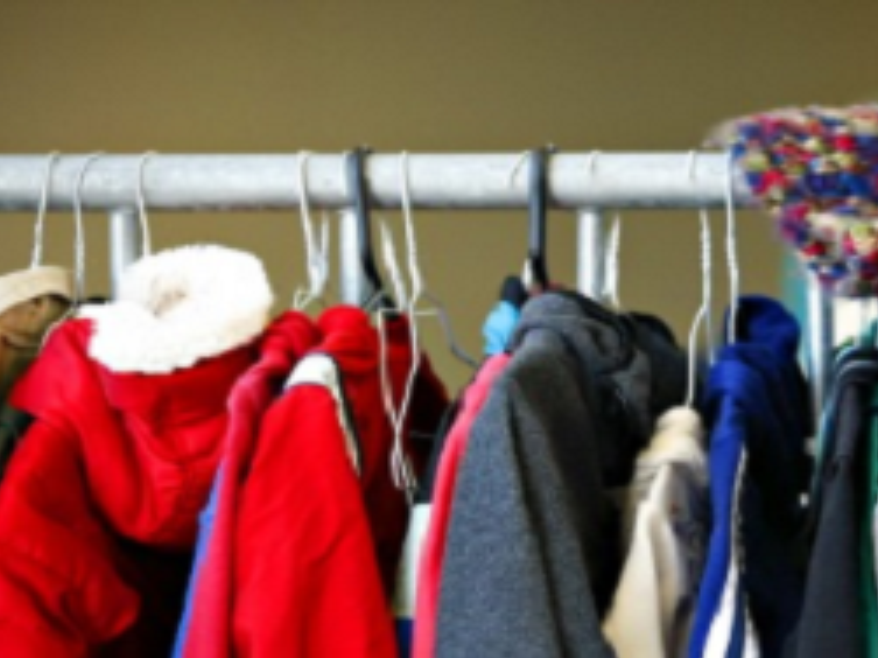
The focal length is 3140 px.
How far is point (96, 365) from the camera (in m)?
1.66
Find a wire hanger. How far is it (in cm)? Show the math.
Pixel: (704, 295)
Endpoints: (690, 407), (697, 152)
Size in the image = √((697 - 690)² + (407 - 152)²) = 255 px
True size ≈ 14.4 cm
Depth = focal length × true size / size in the image = 3140 × 14.4 / 255 = 177.3 cm
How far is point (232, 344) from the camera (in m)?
1.66
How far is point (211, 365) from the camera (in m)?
1.66
